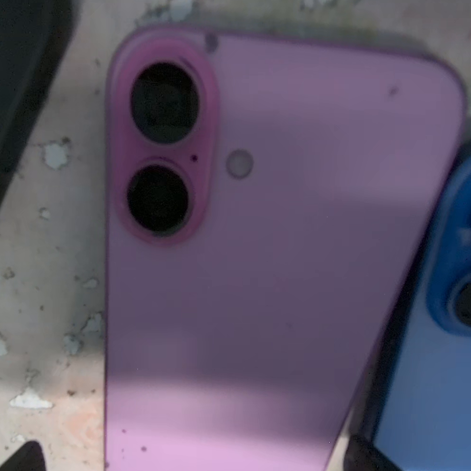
fingertip approach distance the pink phone located at (x=268, y=293)	0.6 cm
lateral correction for the pink phone located at (x=268, y=293)	right
tool-frame up/down offset to the pink phone located at (x=268, y=293)	4.8 cm up
